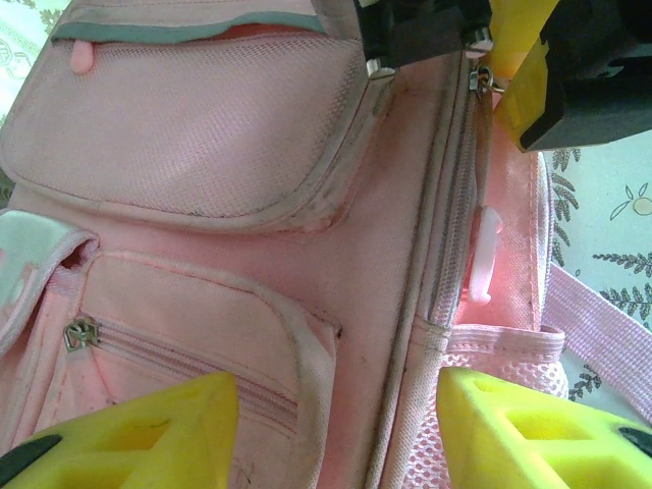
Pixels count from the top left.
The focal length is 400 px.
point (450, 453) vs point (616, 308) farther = point (616, 308)
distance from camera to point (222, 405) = 8.4 cm
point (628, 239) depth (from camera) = 17.2 cm
